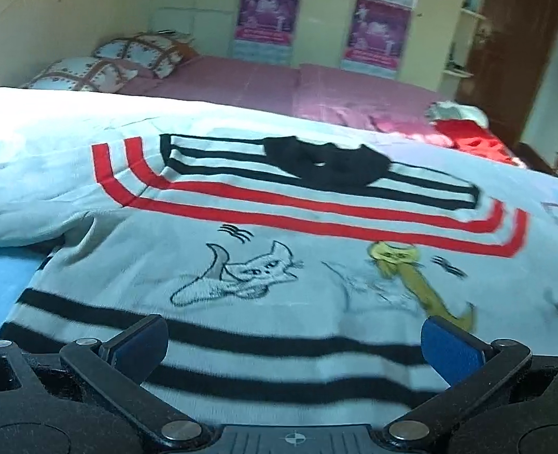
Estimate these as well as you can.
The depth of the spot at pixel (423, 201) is 41 centimeters.
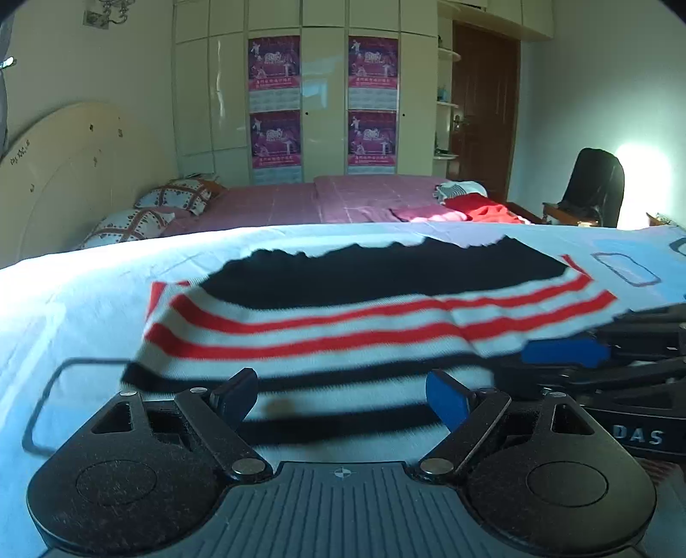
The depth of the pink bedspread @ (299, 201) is 158 centimeters.
